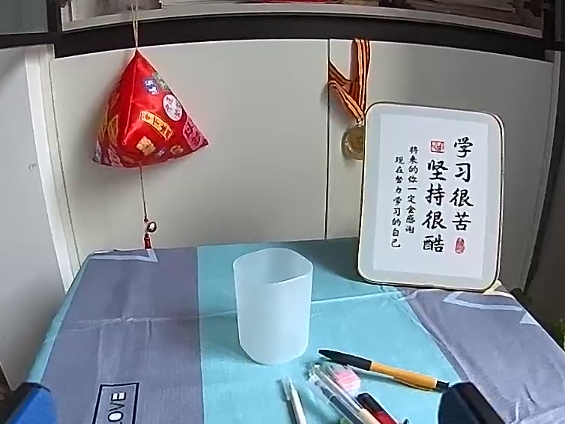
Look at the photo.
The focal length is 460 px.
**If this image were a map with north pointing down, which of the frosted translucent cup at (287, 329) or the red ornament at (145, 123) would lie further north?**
the frosted translucent cup

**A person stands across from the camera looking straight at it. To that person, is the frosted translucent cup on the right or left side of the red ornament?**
left

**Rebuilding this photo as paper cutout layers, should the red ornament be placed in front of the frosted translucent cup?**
no

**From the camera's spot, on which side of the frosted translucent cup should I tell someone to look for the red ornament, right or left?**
left

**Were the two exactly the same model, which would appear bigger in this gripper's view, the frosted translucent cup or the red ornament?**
the frosted translucent cup

